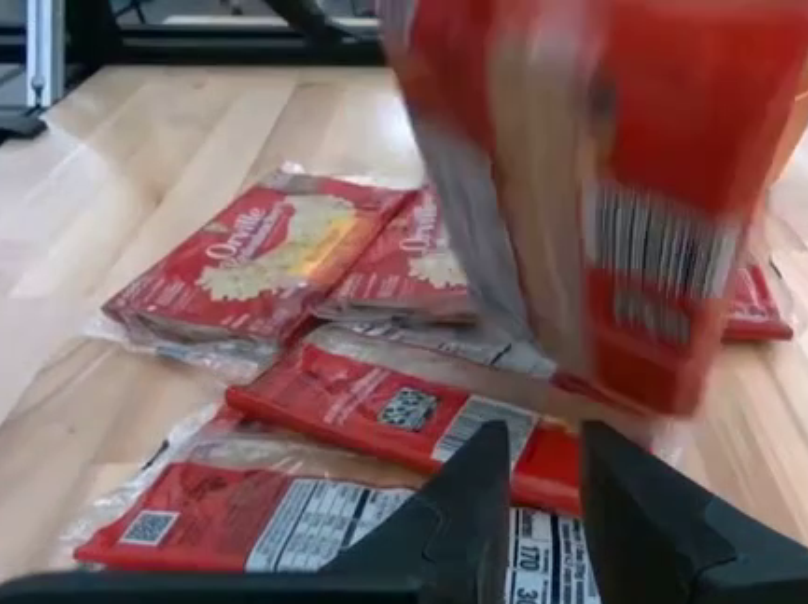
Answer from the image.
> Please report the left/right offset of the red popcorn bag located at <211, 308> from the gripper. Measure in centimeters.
Left: 14.7 cm.
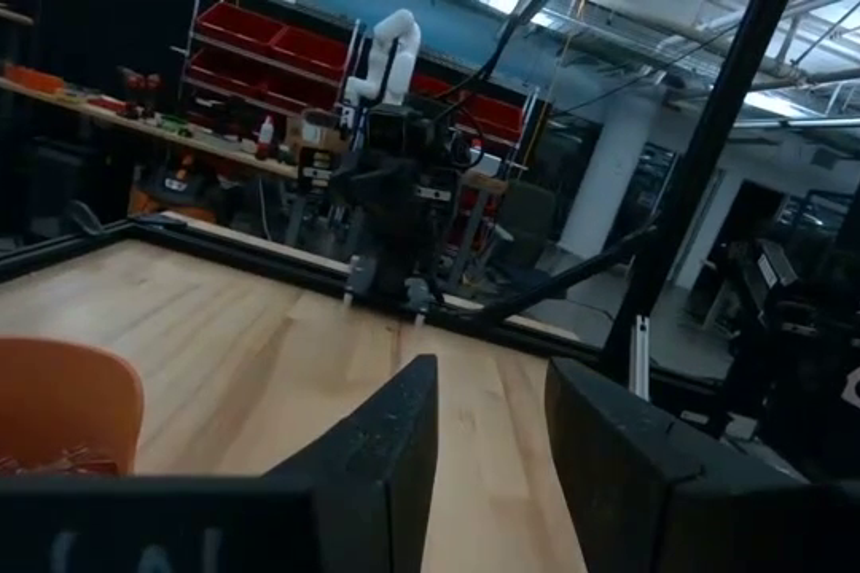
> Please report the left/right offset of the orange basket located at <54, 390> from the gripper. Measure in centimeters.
Left: 18.3 cm.
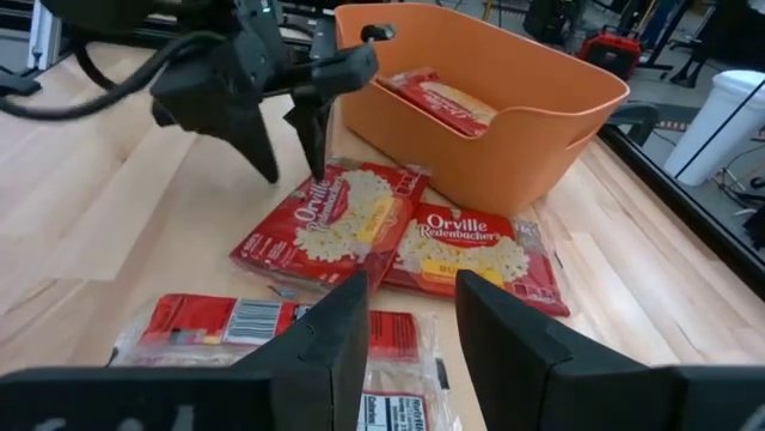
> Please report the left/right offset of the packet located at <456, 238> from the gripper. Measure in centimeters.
Right: 5.1 cm.
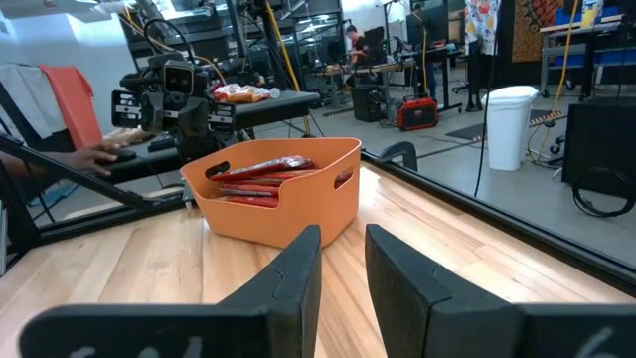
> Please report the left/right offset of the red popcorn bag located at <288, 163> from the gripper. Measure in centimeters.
Left: 5.7 cm.
